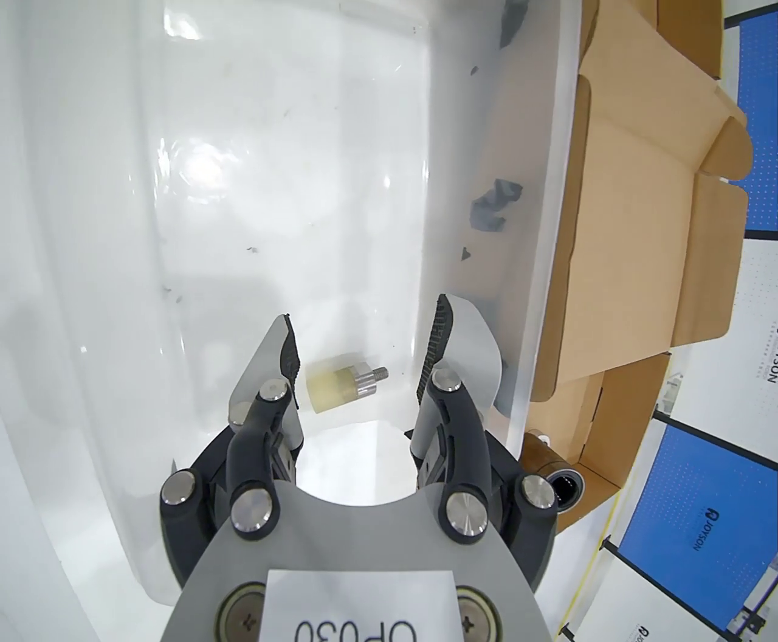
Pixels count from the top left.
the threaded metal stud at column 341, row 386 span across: 35 millimetres.
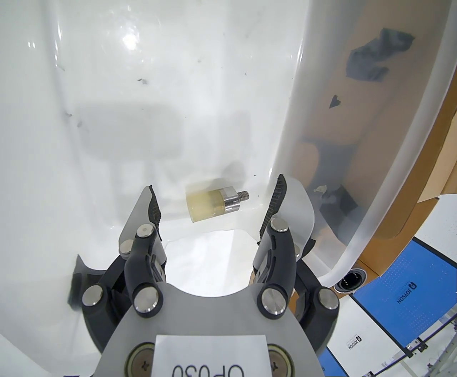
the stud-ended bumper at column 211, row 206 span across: 25 millimetres.
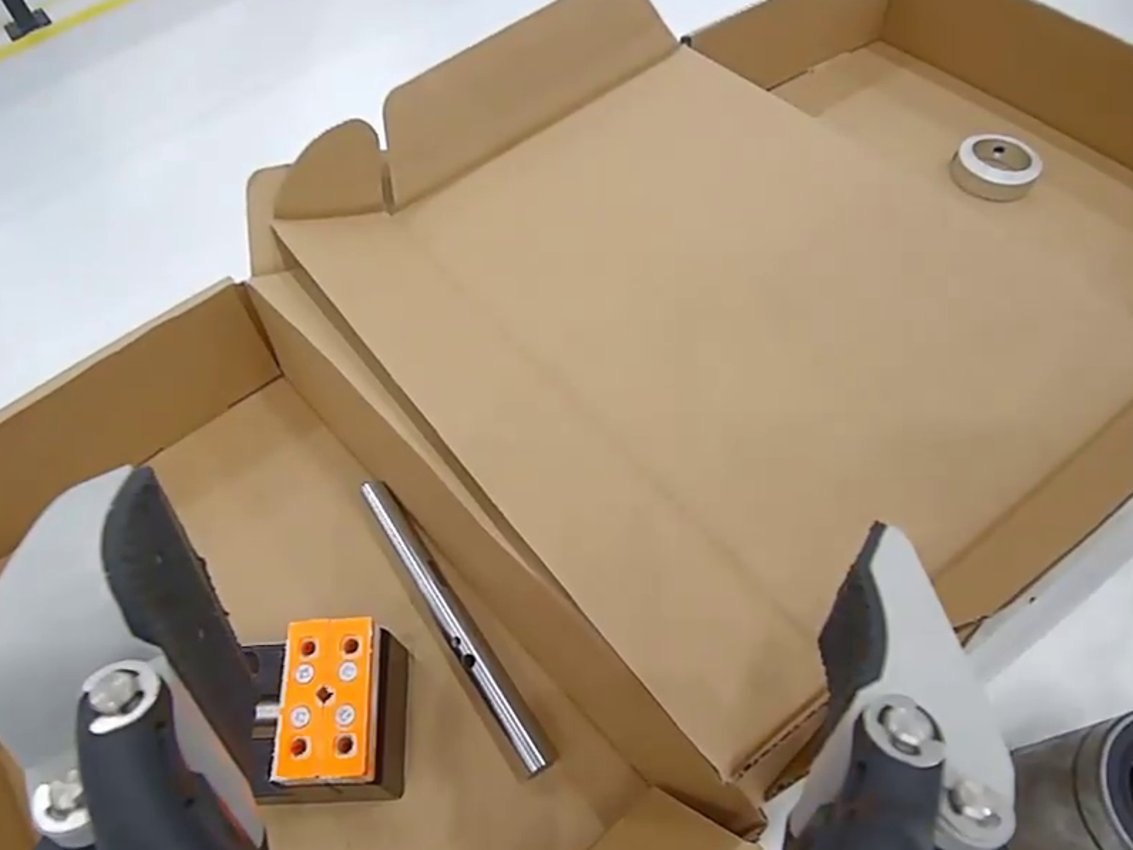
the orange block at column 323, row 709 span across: 35 millimetres.
